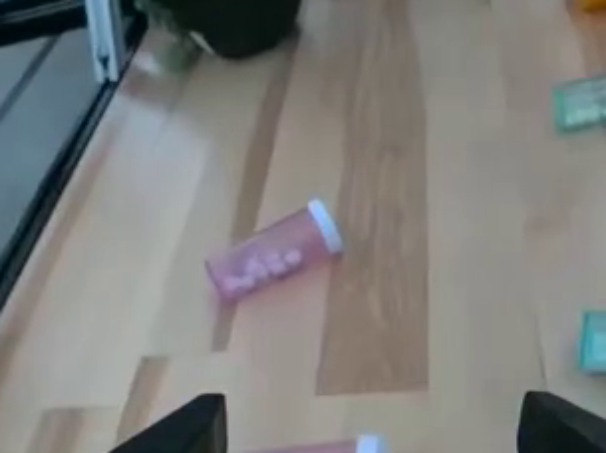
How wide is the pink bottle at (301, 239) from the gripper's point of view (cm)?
Approximately 2.5 cm.
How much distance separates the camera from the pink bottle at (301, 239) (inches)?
I'd estimate 12.0 in.
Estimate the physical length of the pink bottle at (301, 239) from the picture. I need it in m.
Probably 0.065 m.
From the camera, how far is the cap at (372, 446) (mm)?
I'd say 217 mm.
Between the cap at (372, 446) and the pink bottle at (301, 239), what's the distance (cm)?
About 12.1 cm, straight-line.
